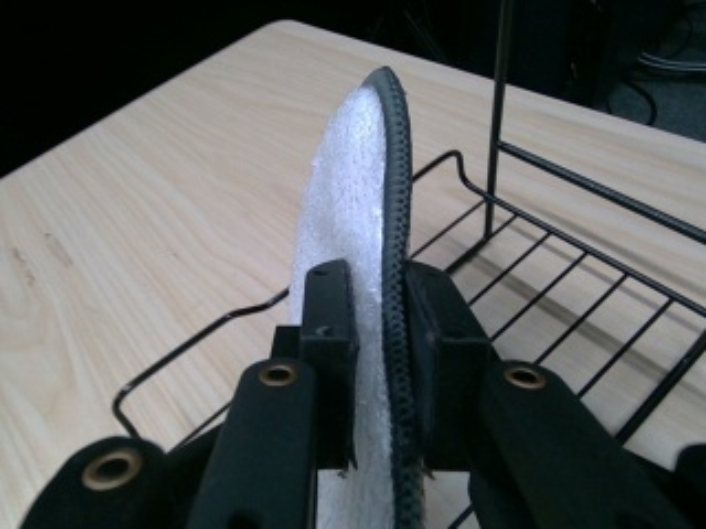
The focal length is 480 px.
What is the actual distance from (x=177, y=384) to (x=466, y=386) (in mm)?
200

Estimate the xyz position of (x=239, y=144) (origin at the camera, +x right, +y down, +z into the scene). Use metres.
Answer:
(-0.088, -0.093, 0.365)

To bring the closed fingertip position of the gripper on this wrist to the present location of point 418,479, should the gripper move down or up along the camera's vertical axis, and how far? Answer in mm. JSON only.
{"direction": "down", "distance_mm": 28}

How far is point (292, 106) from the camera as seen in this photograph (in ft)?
1.267

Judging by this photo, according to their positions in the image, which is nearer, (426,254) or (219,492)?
(219,492)

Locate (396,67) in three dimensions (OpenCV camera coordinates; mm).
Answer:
(35, -163, 397)

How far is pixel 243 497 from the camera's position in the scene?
48mm

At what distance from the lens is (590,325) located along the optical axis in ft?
0.729

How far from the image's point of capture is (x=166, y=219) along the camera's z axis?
1.056 ft

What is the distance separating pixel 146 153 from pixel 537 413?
388mm

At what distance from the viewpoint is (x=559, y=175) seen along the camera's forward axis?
7.77 inches

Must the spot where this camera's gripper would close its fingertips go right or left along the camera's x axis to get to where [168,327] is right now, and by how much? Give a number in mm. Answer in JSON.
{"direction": "left", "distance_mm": 105}

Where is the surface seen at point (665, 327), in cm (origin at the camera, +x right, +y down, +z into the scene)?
(13.6, 2.7, 21.6)

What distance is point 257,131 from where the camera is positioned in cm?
37.3

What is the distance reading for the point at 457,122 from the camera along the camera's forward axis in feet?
1.104

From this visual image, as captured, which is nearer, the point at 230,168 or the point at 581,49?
the point at 230,168

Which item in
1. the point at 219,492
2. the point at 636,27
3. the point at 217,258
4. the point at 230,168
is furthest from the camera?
the point at 636,27

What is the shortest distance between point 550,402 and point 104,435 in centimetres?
22.8

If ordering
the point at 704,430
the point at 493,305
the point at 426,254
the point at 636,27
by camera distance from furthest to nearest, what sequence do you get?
1. the point at 636,27
2. the point at 426,254
3. the point at 493,305
4. the point at 704,430

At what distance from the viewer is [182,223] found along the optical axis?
1.040ft

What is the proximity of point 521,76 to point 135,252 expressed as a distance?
1.161 m

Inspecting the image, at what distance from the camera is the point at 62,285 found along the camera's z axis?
0.299 metres

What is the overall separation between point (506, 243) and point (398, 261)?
0.585 ft

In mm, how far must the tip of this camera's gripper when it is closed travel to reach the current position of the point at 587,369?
142

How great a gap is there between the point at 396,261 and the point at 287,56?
407 millimetres

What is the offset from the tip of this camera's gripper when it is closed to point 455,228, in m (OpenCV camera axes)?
(0.054, -0.027, 0.159)

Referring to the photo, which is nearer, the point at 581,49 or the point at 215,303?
the point at 215,303
